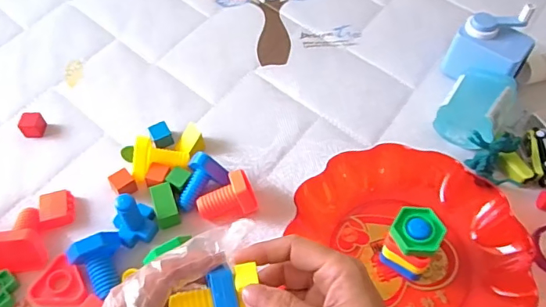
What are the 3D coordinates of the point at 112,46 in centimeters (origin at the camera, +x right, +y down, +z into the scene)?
(-20.0, -13.3, 60.0)

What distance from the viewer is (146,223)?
46.0 cm

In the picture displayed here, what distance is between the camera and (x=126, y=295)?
265 mm

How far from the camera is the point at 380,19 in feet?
2.091

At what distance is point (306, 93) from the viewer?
56.3cm

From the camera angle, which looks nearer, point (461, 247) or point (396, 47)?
point (461, 247)

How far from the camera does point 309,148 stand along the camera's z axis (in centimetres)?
51.9

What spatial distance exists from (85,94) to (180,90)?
4.26 inches

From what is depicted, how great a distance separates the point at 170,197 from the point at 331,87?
23.3 centimetres

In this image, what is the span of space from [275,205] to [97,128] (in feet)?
0.718

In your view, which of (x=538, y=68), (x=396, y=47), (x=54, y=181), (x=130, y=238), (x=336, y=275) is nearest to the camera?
(x=336, y=275)

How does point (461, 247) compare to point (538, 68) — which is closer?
point (461, 247)

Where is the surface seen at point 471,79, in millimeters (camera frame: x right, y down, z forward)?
(222, -83, 539)

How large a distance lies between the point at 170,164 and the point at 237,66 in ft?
0.537

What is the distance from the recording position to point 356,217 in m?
0.475

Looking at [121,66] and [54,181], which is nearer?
[54,181]

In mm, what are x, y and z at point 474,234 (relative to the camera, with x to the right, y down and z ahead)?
(189, 76, 452)

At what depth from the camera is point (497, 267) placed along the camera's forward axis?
0.422 metres

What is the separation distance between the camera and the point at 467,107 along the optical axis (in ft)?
1.746

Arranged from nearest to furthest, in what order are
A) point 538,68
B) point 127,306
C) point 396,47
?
point 127,306, point 538,68, point 396,47

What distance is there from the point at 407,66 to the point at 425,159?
16.1 cm

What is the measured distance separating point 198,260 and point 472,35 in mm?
413

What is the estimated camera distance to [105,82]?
56.8 centimetres
